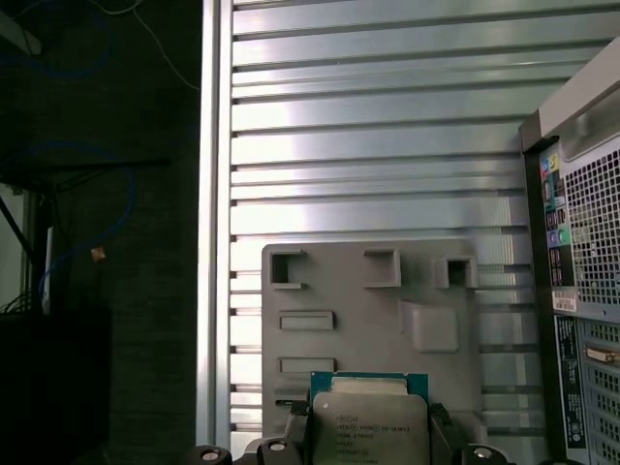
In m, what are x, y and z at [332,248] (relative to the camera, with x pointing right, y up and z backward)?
(0.023, -0.012, -0.403)

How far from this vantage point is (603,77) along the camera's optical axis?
0.26 metres

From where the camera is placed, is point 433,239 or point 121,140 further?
point 121,140

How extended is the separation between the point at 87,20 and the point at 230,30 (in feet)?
4.49

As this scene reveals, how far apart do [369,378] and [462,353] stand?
0.908ft

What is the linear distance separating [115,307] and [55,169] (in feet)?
1.59

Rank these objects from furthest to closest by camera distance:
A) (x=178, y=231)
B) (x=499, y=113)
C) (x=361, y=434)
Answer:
1. (x=178, y=231)
2. (x=499, y=113)
3. (x=361, y=434)

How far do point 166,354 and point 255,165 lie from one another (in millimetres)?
1036

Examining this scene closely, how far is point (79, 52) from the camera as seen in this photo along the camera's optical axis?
142.5 cm

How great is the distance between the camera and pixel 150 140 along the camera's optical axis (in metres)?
1.35

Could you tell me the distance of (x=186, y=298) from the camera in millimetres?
1277

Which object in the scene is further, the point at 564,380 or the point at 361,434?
the point at 564,380

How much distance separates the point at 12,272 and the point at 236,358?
118.5cm

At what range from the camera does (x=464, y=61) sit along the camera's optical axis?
1.374ft

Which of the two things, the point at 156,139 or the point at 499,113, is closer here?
the point at 499,113

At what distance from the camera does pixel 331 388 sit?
136mm

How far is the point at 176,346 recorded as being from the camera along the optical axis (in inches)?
49.55

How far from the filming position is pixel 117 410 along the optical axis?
124.7 cm

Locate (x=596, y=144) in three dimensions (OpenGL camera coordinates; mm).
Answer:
(228, 74, -302)

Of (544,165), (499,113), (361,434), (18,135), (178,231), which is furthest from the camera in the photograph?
(18,135)

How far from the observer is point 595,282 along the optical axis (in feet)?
0.99

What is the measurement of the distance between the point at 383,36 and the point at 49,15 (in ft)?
5.32

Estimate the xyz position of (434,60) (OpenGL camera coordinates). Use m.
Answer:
(0.138, 0.196, -0.422)
